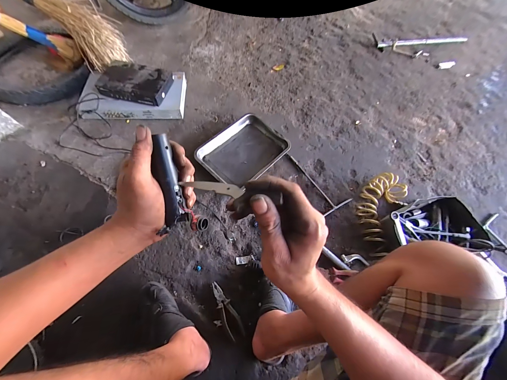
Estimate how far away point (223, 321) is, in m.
0.663
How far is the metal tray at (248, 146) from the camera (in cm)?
92.0
